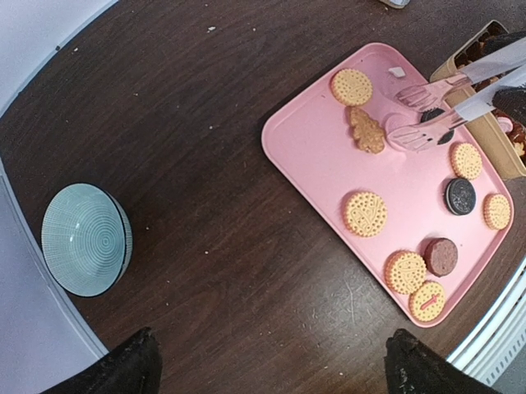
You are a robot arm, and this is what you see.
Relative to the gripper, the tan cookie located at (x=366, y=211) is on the right.
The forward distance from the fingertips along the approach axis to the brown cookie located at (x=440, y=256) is 15.8 centimeters.
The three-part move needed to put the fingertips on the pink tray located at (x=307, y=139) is 3.6 centimeters to the right, 3.2 centimeters up and 22.8 centimeters forward.
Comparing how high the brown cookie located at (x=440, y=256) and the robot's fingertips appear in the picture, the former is higher.
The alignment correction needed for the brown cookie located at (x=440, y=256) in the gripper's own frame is 18.7 centimeters to the right and 7.5 centimeters down.
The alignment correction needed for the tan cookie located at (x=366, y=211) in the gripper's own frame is 9.5 centimeters to the right and 3.1 centimeters down.
